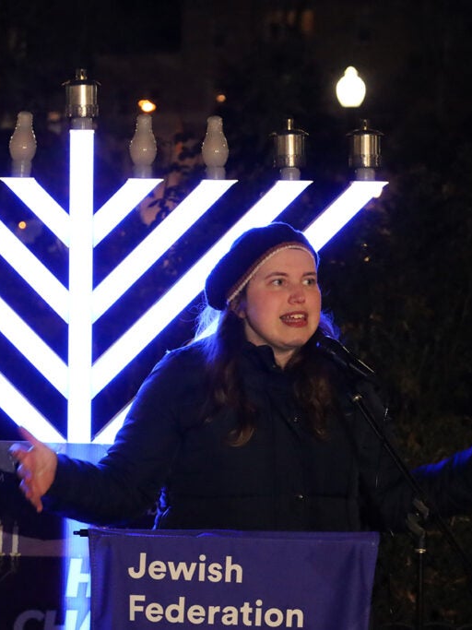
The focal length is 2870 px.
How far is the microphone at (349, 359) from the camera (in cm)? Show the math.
Edges: (317, 336), (371, 379)
Physical size across the view ≈ 16.2 cm
Size in pixels = √((371 - 317)² + (379 - 336)²) = 69 px
Depth = focal length × physical size / size in pixels = 2870 × 16.2 / 69 = 673.8 cm
